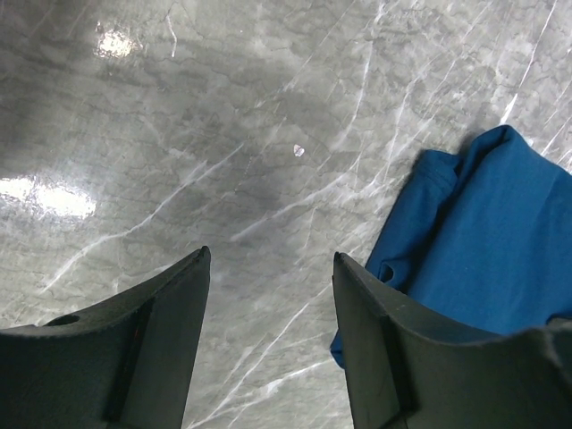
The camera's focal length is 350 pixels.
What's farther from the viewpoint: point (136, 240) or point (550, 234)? Point (550, 234).
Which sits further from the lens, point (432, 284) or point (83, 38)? Point (432, 284).
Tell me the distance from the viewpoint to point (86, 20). About 151 millimeters.
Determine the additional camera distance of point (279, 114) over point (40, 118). About 38 millimeters.
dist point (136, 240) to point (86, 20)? About 107 millimeters.
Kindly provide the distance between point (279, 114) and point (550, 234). About 257 millimeters.
